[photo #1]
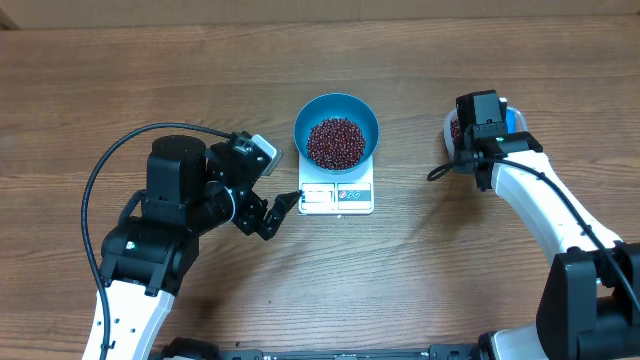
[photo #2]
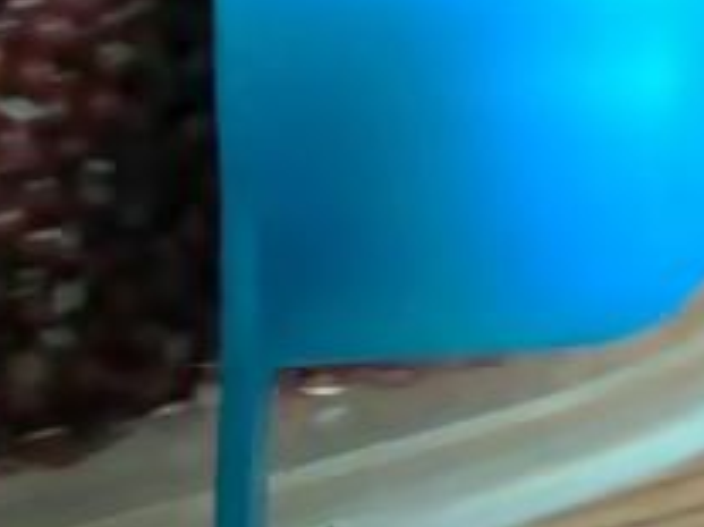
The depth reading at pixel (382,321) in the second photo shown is 10.1cm.
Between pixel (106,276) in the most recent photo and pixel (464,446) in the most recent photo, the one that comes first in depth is pixel (106,276) in the most recent photo.
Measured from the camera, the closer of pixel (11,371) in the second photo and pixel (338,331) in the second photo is pixel (338,331) in the second photo.
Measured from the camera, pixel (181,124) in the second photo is 14.7cm away.
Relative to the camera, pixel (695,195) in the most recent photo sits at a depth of 9.8cm.
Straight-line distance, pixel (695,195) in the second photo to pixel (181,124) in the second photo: 7.3cm.
